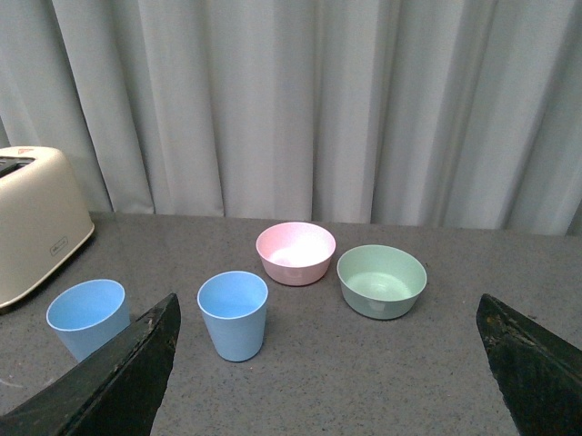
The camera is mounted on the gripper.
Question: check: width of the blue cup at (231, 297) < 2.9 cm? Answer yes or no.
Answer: no

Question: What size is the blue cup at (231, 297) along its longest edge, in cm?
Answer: 10.2 cm

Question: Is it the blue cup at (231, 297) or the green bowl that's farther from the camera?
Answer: the green bowl

